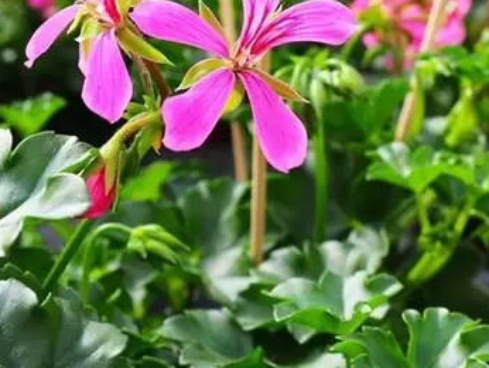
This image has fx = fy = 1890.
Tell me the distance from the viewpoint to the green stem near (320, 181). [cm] 57.4 cm
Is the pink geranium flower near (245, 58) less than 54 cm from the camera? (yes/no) Yes
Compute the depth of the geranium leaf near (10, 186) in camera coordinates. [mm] 439 mm
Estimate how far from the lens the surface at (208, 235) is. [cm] 59.7 cm
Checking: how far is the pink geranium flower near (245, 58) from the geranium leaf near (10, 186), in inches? 2.5 in
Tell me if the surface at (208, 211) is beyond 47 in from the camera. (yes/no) No
